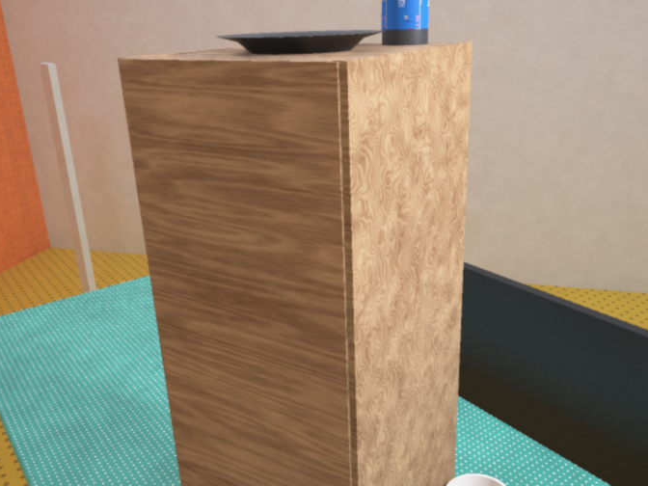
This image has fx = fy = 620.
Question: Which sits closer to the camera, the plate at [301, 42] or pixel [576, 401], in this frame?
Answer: the plate at [301, 42]

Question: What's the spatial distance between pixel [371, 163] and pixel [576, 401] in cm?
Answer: 71.6 cm

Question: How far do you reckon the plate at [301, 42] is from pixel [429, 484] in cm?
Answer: 51.9 cm

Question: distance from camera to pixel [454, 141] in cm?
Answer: 62.9 cm

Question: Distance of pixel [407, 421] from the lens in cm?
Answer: 63.8 cm

